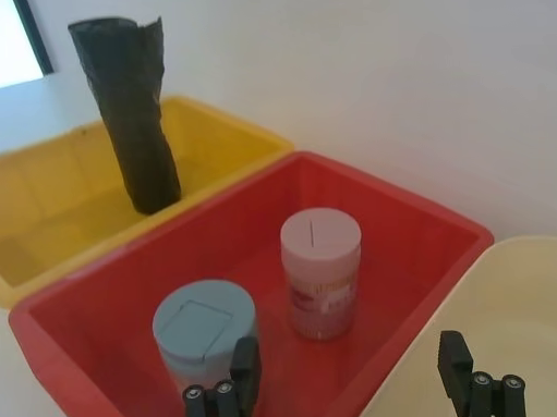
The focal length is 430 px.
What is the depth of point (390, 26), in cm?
34.9
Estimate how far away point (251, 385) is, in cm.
15.0
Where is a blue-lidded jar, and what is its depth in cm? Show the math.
Pixel: (204, 321)
Endpoints: (160, 350), (256, 312)
Apparent span = √((256 - 160)² + (350 - 312)²) = 103 px
Real span ≈ 4.8 cm
Distance from the camera = focal length · real span / apparent span = 430 · 4.8 / 103 = 20.0 cm
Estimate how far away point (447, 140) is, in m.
0.369
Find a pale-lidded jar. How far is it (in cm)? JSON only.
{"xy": [321, 267], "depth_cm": 25.3}
